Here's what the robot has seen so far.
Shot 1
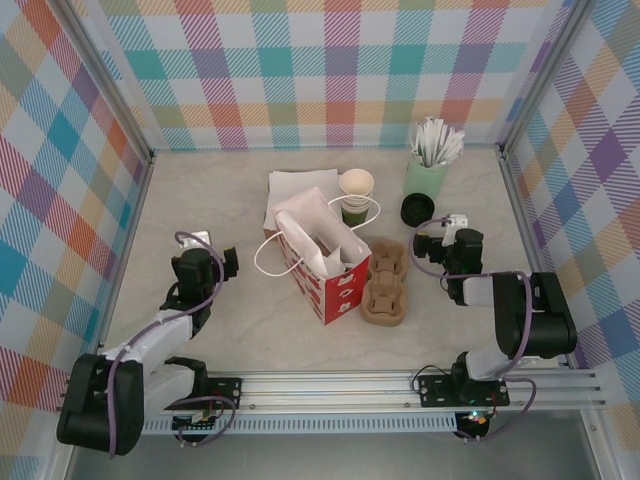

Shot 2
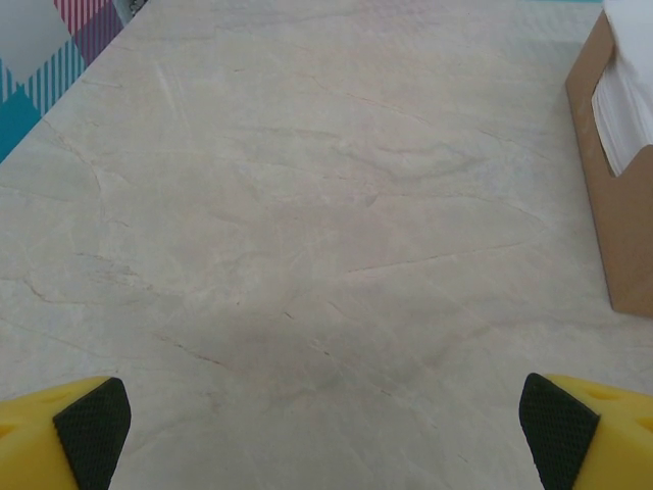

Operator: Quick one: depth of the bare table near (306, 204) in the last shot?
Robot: About 244 millimetres.
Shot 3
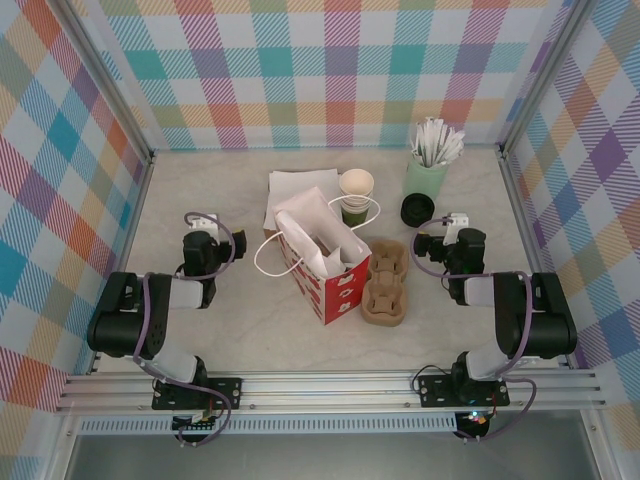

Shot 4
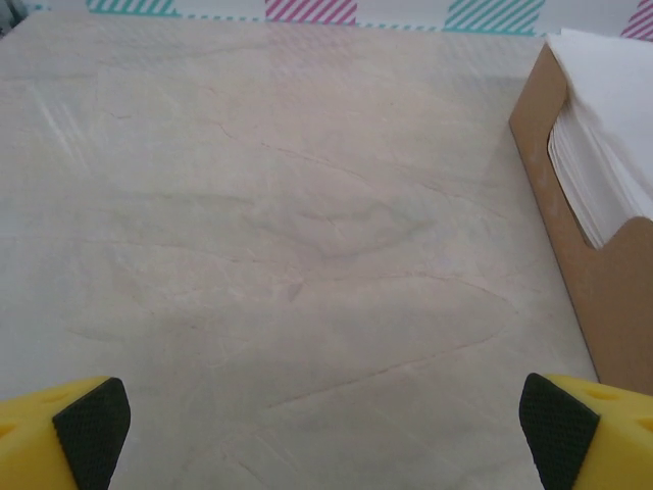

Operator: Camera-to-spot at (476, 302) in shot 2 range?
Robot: About 202 millimetres.
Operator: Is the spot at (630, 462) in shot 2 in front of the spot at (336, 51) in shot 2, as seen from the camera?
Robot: Yes.
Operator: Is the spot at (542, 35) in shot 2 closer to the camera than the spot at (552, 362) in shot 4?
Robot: No.
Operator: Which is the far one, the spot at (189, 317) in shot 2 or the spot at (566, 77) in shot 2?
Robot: The spot at (566, 77) in shot 2.
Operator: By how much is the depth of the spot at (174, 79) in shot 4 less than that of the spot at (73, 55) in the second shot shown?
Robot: 111 millimetres.
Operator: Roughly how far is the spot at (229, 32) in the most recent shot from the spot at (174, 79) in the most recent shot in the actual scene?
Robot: About 88 millimetres.
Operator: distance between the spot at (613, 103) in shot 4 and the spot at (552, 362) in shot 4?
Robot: About 122 millimetres.
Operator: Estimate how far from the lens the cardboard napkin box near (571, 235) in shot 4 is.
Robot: About 187 millimetres.
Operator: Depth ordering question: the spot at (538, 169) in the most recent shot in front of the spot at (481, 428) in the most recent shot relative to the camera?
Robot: No.
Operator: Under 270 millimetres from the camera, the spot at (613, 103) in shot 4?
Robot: Yes.
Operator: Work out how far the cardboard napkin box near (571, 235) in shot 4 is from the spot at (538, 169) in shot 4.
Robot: About 54 millimetres.
